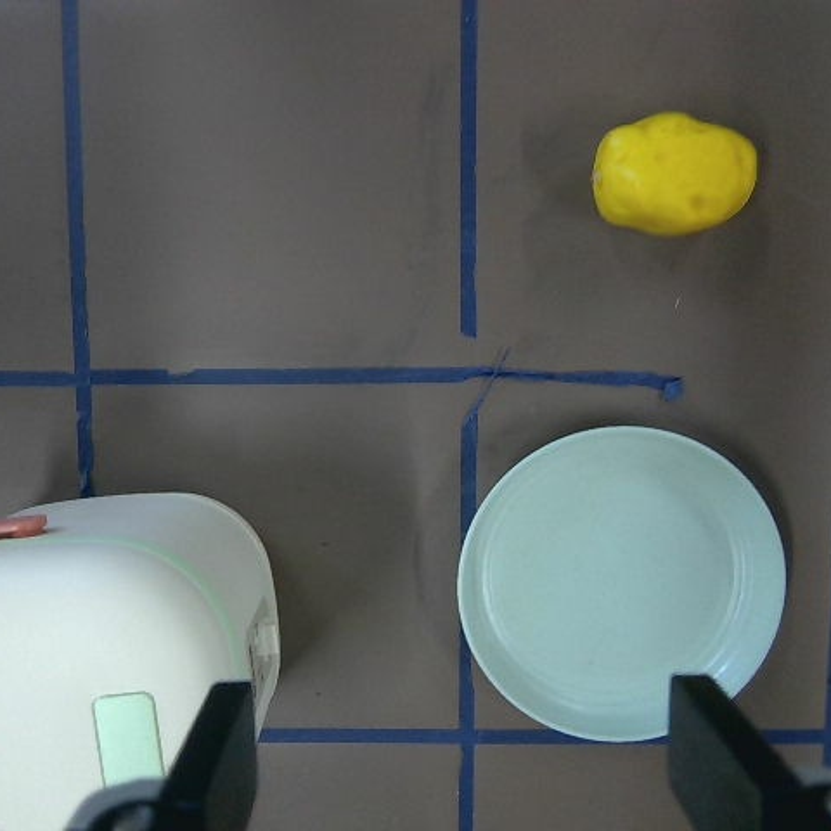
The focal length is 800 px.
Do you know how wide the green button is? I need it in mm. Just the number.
26
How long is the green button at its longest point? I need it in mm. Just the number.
37
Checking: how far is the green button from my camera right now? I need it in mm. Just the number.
335
